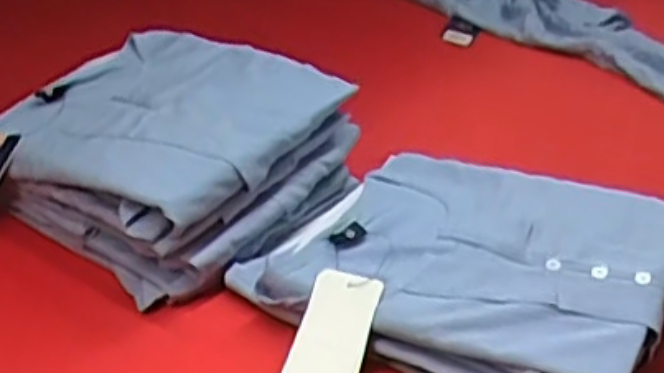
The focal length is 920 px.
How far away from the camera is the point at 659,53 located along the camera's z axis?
3.826ft

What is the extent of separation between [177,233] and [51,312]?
0.358 ft

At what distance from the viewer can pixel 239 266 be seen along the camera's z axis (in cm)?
68.1

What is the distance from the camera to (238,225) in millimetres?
678

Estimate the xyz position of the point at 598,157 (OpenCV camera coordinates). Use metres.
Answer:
(0.331, -0.036, 1.135)

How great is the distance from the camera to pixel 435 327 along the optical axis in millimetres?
591

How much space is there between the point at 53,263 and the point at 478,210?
32.5 cm

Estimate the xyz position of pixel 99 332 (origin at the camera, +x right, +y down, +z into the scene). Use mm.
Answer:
(-161, 101, 638)

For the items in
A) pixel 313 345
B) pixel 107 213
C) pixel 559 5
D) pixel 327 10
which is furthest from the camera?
pixel 327 10

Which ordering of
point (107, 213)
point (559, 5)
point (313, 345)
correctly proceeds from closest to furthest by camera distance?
point (313, 345) → point (107, 213) → point (559, 5)

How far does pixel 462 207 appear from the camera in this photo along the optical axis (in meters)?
0.707

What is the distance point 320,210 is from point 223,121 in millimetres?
136

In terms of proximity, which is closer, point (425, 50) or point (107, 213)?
point (107, 213)

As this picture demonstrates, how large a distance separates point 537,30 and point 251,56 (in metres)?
0.499

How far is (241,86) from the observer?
730mm

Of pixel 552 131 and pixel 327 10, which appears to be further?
pixel 327 10

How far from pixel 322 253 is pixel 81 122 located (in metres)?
0.232

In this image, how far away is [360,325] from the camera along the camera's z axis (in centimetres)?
60.7

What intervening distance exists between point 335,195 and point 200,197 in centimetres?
17.9

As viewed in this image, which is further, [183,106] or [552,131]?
[552,131]

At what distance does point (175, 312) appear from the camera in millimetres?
663

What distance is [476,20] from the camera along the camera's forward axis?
122.4 centimetres

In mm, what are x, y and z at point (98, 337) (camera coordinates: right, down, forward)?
(-161, 104, 634)
